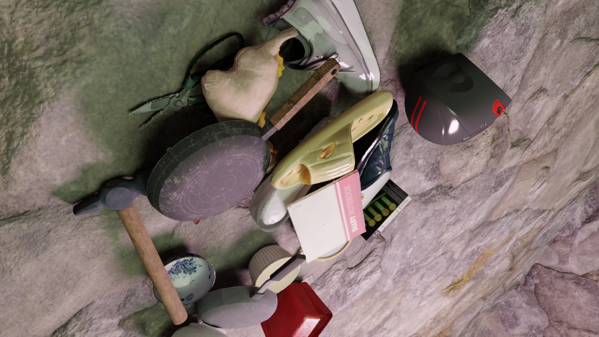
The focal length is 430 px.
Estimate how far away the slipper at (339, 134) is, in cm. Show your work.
Opposite edges: (272, 186), (393, 99)
True size across the view ≈ 25.0 cm
Size in pixels = √((393 - 272)² + (186 - 99)²) = 149 px
Depth = focal length × true size / size in pixels = 430 × 25.0 / 149 = 72.1 cm
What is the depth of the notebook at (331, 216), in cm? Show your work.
Opposite edges: (356, 170), (307, 262)
True size across the view ≈ 20.9 cm
Size in pixels = √((356 - 307)² + (262 - 170)²) = 104 px
Depth = focal length × true size / size in pixels = 430 × 20.9 / 104 = 86.4 cm
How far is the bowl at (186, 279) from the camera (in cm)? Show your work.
Opposite edges: (175, 255), (197, 300)
True size across the view ≈ 9.4 cm
Size in pixels = √((197 - 175)² + (300 - 255)²) = 50 px
Depth = focal length × true size / size in pixels = 430 × 9.4 / 50 = 80.8 cm
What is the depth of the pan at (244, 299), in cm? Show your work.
Opposite edges: (195, 307), (305, 259)
True size across the view ≈ 24.4 cm
Size in pixels = √((305 - 195)² + (307 - 259)²) = 120 px
Depth = focal length × true size / size in pixels = 430 × 24.4 / 120 = 87.4 cm
